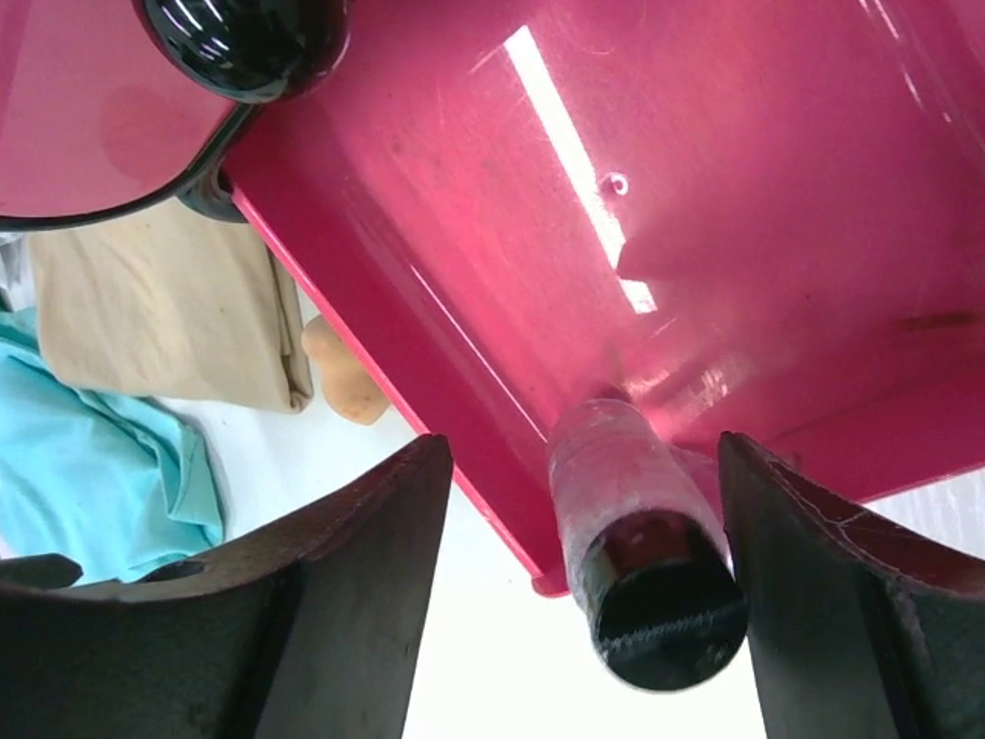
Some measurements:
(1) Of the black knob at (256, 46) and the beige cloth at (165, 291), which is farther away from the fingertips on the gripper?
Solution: beige cloth
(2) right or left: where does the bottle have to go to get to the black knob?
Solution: left
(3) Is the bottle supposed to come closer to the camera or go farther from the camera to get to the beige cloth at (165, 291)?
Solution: farther
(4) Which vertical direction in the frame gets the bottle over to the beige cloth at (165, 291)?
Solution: up
